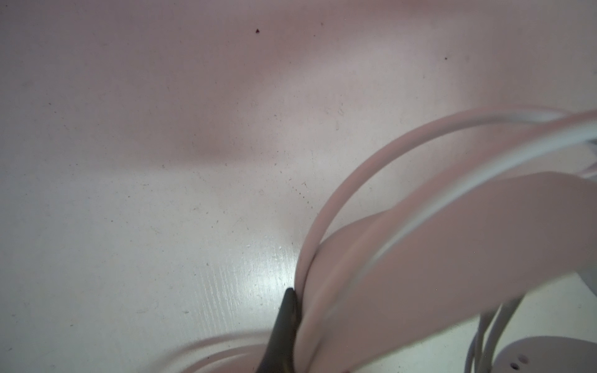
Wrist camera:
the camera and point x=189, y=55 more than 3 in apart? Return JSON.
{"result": true}

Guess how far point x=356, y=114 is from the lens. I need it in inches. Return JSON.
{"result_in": 6.0}

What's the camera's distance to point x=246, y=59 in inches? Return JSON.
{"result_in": 5.3}

